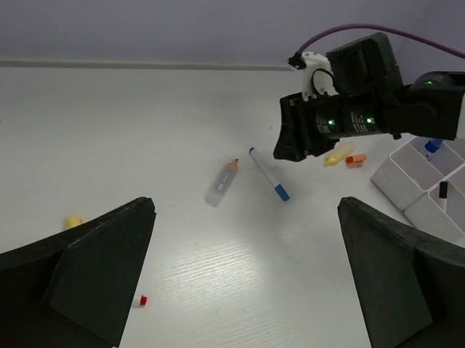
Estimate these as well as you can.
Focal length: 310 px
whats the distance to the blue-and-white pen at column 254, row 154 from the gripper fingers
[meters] 0.440 m
